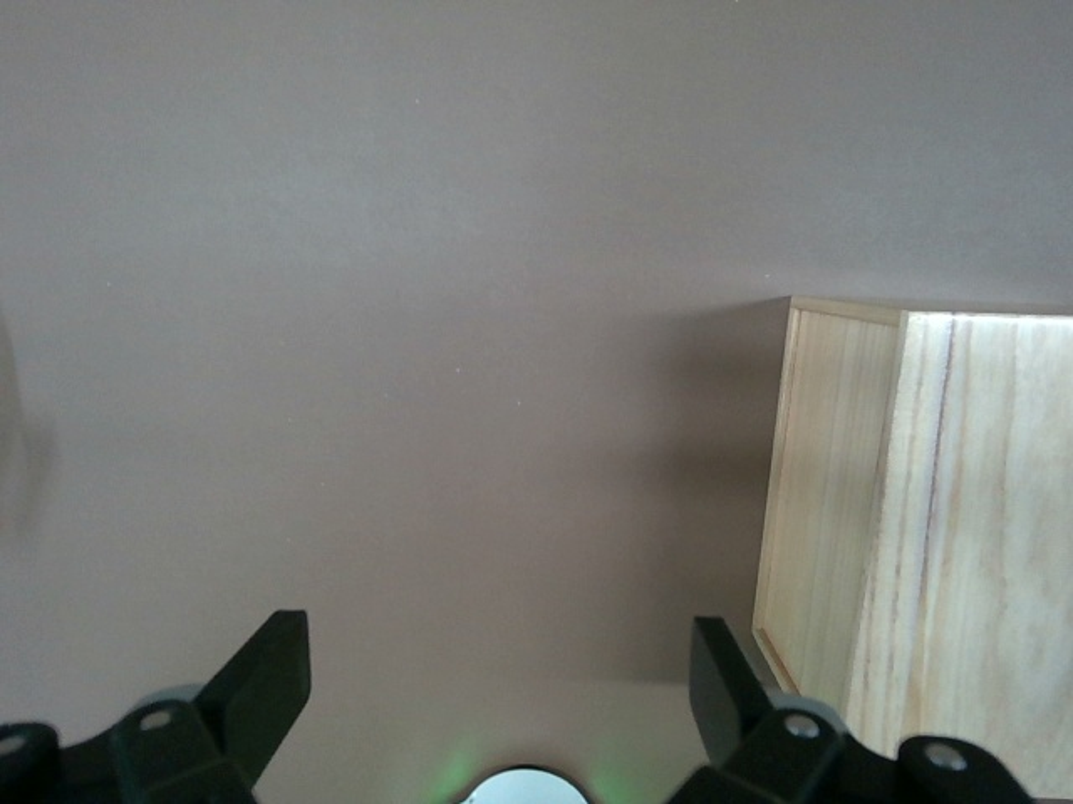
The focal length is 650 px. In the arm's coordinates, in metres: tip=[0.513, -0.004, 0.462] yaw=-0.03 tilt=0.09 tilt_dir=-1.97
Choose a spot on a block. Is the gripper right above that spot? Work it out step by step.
Block: pixel (914, 585)
Going straight down, the gripper lands at: (546, 391)
Error right in the picture ≈ 0.252 m
Error up in the picture ≈ -0.106 m
Picture right, in the arm's axes = (cos(yaw), sin(yaw)) = (cos(-0.03), sin(-0.03)) = (1.000, -0.030)
Picture up, in the arm's axes = (-sin(yaw), cos(yaw)) = (0.030, 1.000)
Move = error right * picture right + error up * picture up = 0.252 * (1.000, -0.030) + (-0.106) * (0.030, 1.000) = (0.249, -0.114) m
Target = tip + move = (0.513, -0.004) + (0.249, -0.114) = (0.762, -0.118) m
Distance to move = sqrt(0.249^2 + (-0.114)^2) = 0.274 m
Lined up (within 0.02 m)? 0.274 >= 0.02, so no
